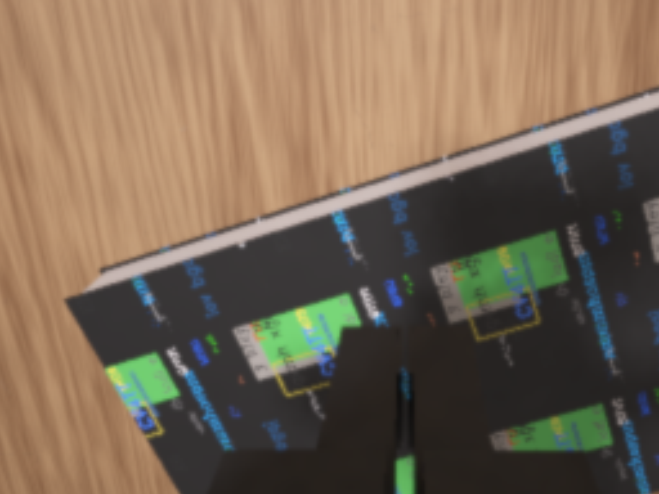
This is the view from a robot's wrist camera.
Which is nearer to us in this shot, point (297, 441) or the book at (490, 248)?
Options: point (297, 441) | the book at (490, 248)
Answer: the book at (490, 248)
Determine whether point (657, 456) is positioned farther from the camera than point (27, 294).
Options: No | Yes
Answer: No
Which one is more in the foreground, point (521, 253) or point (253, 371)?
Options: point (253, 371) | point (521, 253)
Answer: point (521, 253)
